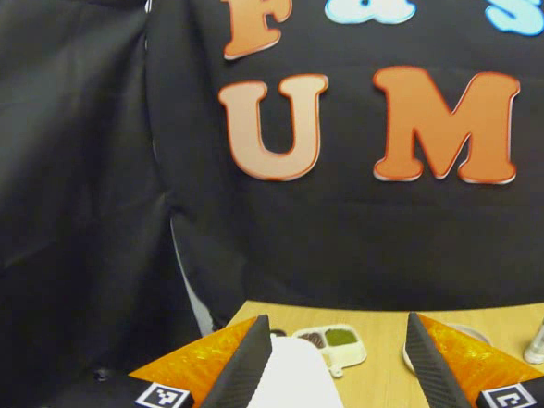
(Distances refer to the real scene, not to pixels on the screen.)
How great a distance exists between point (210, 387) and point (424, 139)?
0.672 m

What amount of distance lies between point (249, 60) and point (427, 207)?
0.669 meters

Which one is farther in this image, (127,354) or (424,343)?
(127,354)

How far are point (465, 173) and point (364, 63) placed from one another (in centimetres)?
38.5

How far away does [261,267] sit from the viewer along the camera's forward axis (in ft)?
3.106

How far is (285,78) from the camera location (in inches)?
28.51

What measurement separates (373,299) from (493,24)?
905 millimetres

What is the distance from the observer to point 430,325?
0.118 m

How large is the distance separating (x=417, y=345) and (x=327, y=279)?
741 mm

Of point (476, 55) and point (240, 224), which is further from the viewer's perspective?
point (240, 224)

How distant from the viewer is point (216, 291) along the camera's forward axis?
3.691 ft

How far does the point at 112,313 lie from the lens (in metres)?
0.740

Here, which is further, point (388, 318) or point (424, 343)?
point (388, 318)

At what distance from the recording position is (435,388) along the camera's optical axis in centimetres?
8.2

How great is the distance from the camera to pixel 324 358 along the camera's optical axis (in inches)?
21.85

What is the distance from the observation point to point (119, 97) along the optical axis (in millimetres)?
805

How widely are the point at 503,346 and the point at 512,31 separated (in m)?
0.839

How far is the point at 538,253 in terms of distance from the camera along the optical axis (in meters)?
0.488

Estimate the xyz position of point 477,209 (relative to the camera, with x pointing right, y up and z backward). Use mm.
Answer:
(470, -15, -562)

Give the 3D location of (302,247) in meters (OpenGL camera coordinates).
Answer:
(0.084, -0.142, -0.841)

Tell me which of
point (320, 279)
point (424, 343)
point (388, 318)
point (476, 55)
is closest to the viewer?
point (424, 343)

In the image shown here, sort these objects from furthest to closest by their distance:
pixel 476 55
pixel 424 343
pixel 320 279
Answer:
1. pixel 320 279
2. pixel 476 55
3. pixel 424 343

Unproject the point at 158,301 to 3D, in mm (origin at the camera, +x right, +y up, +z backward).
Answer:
(-418, -380, -951)
